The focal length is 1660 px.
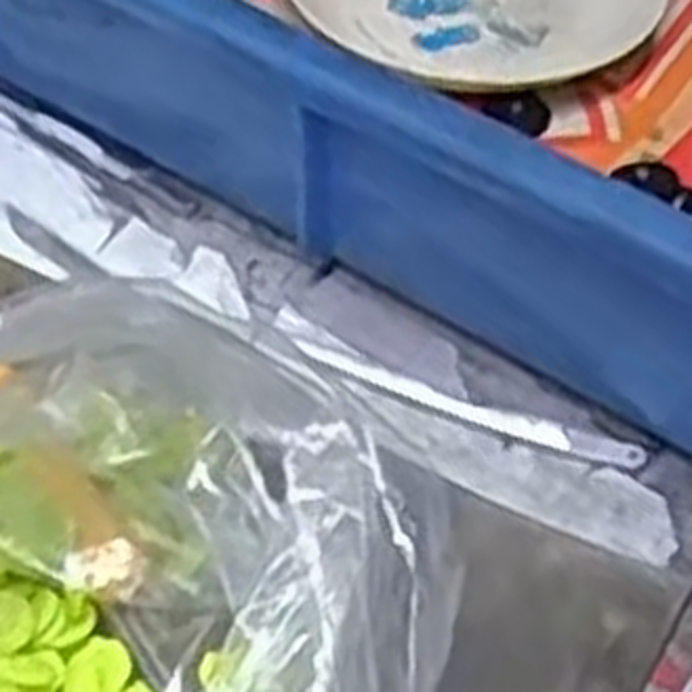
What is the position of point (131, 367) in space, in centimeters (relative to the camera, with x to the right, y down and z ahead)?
(-4.3, 0.4, 33.5)

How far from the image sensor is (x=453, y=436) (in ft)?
1.34

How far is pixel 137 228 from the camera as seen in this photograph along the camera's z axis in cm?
45.5

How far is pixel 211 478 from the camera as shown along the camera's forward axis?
1.154 feet

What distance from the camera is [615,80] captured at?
1.625ft

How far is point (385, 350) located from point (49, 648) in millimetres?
119

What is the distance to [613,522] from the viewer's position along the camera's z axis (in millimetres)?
393

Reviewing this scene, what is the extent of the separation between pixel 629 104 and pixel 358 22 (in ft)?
0.29

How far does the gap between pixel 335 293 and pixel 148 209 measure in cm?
6.1

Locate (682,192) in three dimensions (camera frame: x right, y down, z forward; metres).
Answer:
(0.094, -0.043, 0.458)

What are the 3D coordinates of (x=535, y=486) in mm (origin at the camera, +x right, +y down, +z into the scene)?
(45, 33, 399)

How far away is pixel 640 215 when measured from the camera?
348 mm

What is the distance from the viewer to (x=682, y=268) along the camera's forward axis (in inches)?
13.58

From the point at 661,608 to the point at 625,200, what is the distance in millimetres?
93

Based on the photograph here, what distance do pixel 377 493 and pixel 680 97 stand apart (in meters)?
0.21

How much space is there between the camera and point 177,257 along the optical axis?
0.45m

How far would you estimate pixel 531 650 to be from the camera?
363 mm
